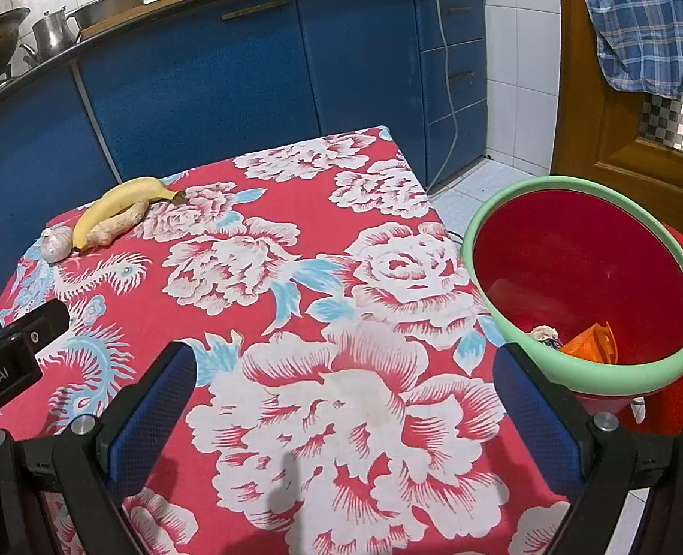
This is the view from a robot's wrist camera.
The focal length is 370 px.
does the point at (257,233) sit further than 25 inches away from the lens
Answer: no
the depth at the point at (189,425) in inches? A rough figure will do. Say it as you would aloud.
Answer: eight inches
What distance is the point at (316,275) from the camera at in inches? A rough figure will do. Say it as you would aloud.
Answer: eleven inches
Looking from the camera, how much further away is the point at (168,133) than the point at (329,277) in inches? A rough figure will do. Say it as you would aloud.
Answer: thirteen inches
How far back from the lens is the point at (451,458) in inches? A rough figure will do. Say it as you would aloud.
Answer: seven inches
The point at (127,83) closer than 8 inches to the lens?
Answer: no
